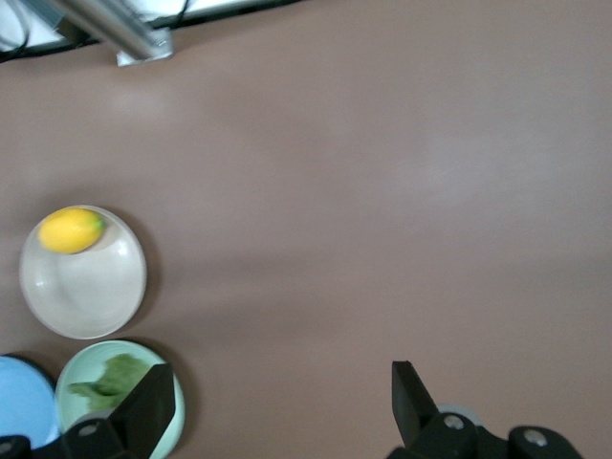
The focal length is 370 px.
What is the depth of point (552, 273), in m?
0.491
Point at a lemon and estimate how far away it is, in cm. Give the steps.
Pixel: (71, 229)
Endpoints: (71, 207), (71, 252)
Apparent size = 252 − 207 = 45 px
Physical size ≈ 6.5 cm
Distance from the camera = focal length × physical size ÷ apparent size = 370 × 6.5 ÷ 45 = 53.4 cm
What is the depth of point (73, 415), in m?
0.561
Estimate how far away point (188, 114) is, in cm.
54.6
